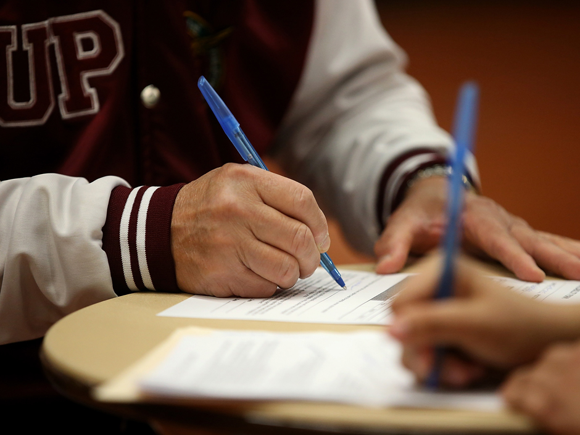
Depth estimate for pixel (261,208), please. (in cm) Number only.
53.1
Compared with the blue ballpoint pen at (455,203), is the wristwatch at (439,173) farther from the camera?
Yes
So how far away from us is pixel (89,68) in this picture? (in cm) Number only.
70.3
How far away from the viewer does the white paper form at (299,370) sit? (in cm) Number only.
37.1
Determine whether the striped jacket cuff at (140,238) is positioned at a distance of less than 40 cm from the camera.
No
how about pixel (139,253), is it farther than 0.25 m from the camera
Yes
